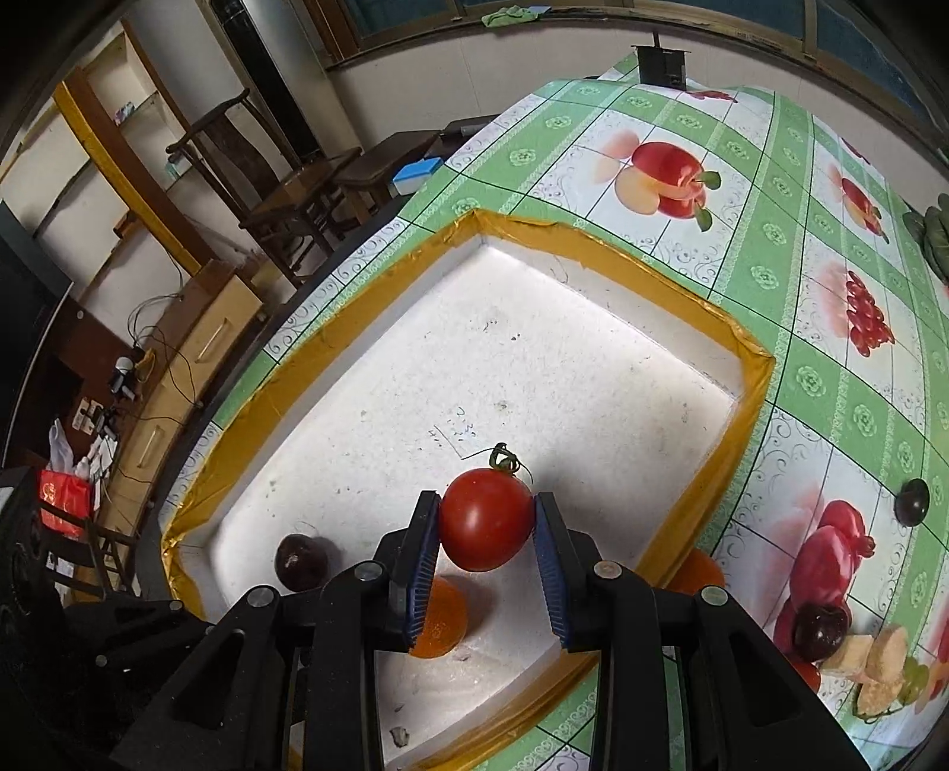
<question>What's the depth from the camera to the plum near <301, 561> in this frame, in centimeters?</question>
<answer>Around 14.6 centimeters.</answer>
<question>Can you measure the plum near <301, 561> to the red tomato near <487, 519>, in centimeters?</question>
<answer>Around 10.5 centimeters.</answer>
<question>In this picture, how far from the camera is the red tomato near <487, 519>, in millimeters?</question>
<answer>Around 103 millimeters.</answer>
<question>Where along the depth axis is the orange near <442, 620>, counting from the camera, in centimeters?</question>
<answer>Around 11.8 centimeters.</answer>
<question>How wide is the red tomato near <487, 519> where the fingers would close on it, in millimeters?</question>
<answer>Around 33 millimeters.</answer>
